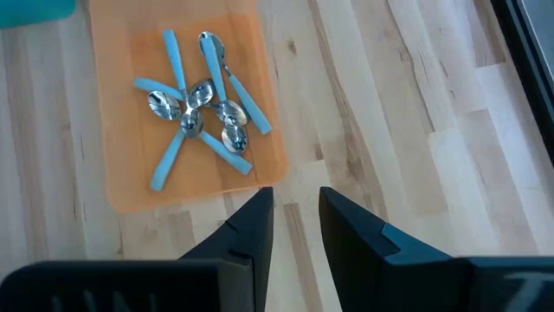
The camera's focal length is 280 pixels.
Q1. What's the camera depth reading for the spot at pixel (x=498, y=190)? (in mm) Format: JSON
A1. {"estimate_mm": 345}

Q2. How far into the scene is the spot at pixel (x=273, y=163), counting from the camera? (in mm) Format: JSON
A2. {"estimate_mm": 354}

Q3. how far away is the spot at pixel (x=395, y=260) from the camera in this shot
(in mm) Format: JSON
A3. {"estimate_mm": 59}

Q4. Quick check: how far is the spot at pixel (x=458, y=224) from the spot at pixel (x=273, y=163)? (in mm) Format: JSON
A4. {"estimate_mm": 236}

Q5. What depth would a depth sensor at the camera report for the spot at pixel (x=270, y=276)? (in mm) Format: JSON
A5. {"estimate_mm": 335}

